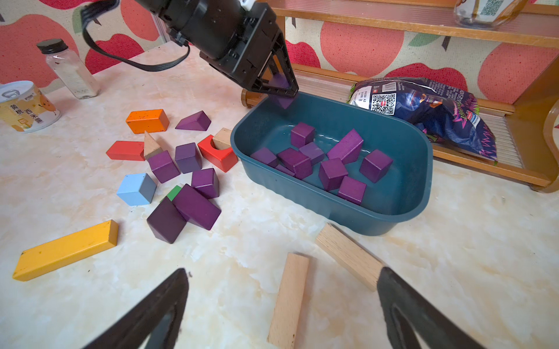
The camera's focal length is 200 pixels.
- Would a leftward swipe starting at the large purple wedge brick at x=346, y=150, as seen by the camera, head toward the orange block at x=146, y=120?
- yes
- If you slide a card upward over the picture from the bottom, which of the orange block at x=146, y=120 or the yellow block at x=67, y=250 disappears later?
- the orange block
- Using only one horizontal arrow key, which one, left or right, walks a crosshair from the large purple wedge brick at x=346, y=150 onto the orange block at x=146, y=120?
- left
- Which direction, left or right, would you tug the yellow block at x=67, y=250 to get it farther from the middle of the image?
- left
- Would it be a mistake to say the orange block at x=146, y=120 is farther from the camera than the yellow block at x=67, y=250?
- no
